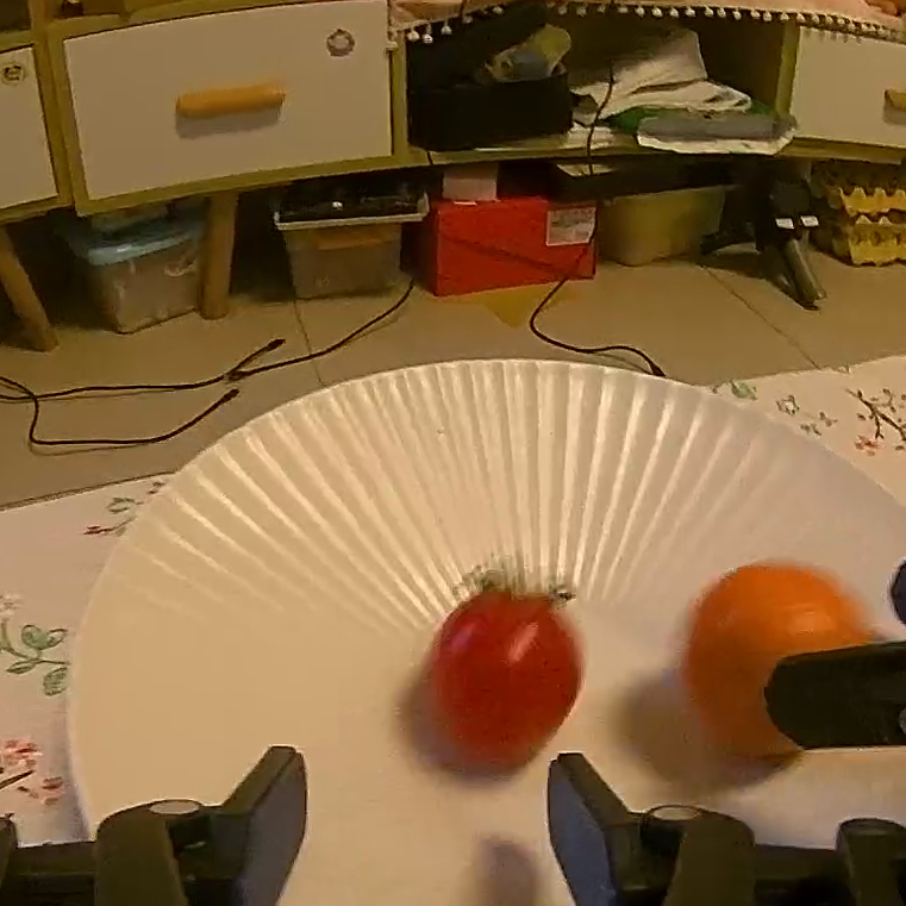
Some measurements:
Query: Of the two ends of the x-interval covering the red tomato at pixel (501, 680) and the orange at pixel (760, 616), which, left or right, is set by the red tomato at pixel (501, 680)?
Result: left
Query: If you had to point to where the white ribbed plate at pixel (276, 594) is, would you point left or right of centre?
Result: left
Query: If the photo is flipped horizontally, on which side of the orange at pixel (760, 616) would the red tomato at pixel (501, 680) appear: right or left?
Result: right
